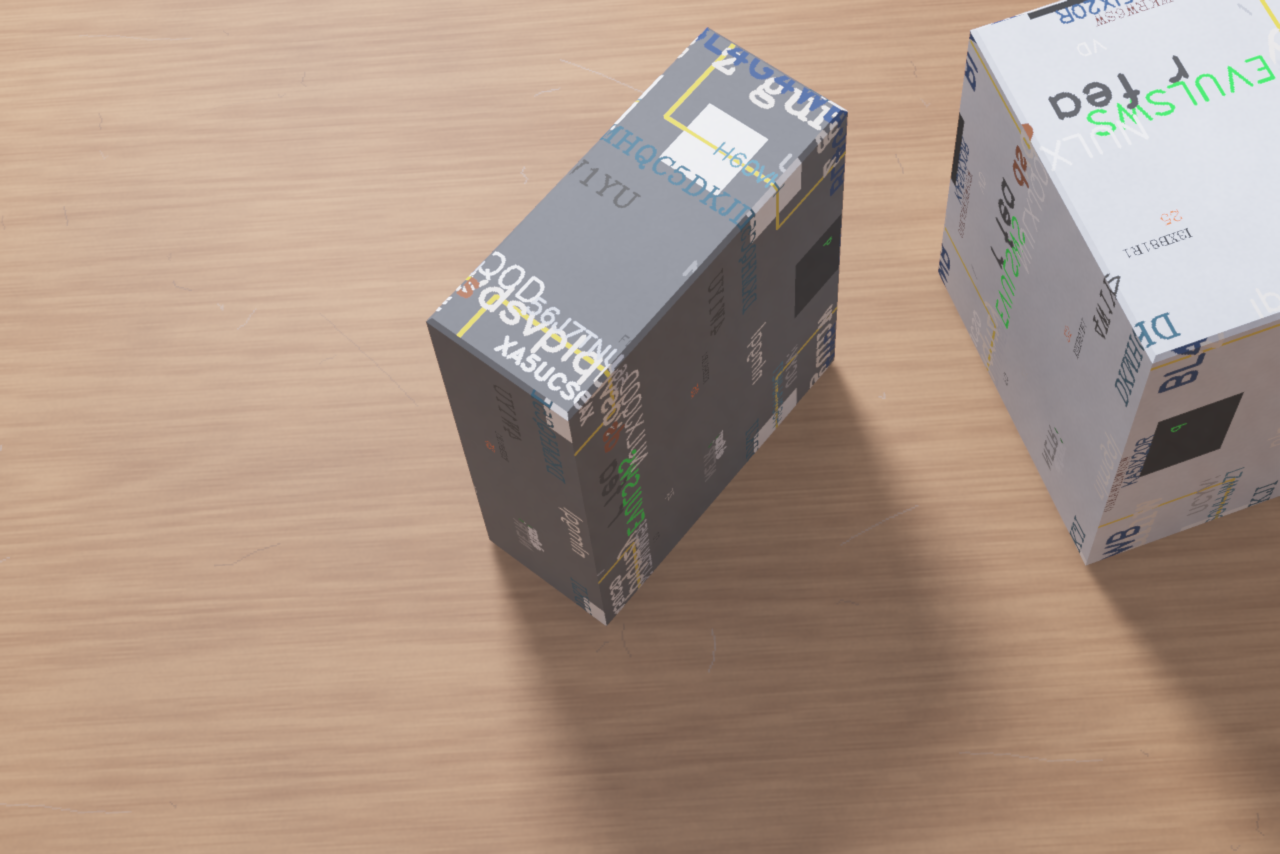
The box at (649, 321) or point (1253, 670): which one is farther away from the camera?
point (1253, 670)
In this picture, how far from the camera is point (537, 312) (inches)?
12.6
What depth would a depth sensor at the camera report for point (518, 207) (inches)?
16.9
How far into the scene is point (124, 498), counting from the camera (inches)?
15.9
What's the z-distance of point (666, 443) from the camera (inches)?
13.9
